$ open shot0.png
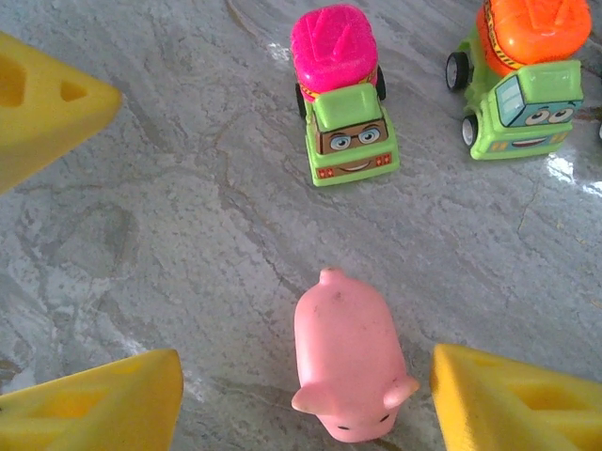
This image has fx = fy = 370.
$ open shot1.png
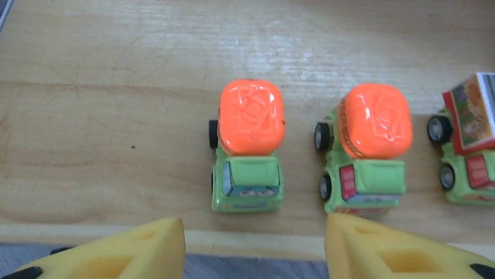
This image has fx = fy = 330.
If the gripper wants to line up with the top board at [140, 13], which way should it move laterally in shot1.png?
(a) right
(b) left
b
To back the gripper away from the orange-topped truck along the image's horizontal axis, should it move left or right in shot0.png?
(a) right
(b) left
b
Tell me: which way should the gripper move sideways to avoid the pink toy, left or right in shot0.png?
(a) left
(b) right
a
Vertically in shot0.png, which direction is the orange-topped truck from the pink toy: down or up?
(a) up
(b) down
a
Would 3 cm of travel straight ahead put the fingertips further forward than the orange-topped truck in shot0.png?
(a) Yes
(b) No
b
